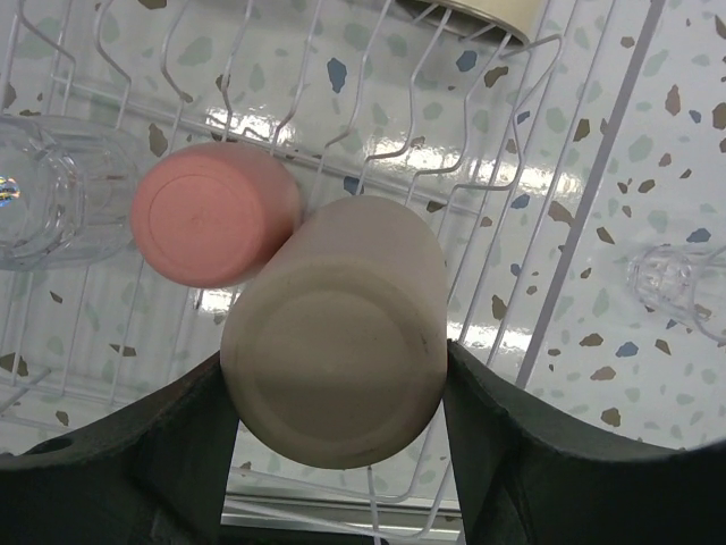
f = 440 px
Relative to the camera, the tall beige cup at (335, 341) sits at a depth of 0.112 m.
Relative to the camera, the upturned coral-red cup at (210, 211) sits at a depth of 0.172 m.
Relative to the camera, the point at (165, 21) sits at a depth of 0.275 m.
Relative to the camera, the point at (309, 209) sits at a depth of 0.302 m.
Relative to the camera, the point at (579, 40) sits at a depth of 0.303 m.
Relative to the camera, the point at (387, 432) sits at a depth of 0.118 m.
